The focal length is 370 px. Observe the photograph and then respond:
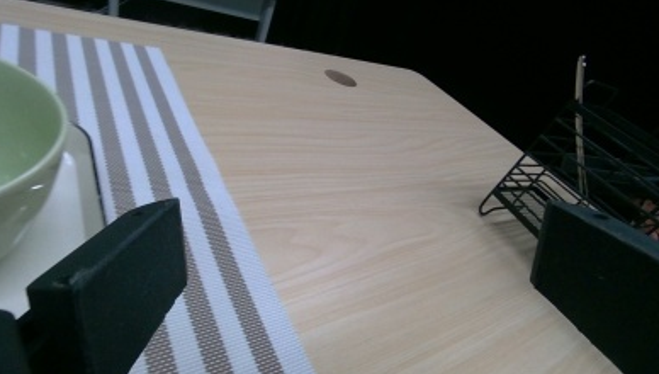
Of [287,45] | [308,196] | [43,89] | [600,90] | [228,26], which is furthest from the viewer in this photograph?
[287,45]

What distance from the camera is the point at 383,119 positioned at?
471 mm

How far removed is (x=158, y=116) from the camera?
29.8 centimetres

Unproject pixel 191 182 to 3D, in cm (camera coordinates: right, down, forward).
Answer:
(-9.5, -0.3, 25.2)

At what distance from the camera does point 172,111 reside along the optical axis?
0.311 m

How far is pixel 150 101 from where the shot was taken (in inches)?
12.23

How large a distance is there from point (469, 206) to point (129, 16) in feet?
7.618

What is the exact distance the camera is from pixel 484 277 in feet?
0.957

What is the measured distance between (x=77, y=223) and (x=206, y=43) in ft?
1.065

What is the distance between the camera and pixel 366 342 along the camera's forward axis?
0.674ft

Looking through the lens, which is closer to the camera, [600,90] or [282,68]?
[282,68]

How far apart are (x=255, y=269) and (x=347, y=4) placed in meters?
2.629

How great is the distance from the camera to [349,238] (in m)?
0.268

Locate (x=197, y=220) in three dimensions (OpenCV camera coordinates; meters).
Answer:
(-0.082, 0.021, 0.228)

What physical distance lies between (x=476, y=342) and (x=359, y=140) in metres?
0.230

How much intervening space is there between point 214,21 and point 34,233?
8.005 ft

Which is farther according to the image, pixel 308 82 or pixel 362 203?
pixel 308 82

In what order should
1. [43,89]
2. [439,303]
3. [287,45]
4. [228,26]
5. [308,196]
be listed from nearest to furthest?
[43,89] → [439,303] → [308,196] → [228,26] → [287,45]

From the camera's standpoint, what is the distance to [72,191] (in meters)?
0.209

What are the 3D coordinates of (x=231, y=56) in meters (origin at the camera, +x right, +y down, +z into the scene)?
(-0.120, -0.159, 0.450)

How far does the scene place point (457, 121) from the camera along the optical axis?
1.901ft

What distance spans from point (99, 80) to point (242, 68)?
0.530 feet

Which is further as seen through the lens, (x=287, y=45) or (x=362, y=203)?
(x=287, y=45)
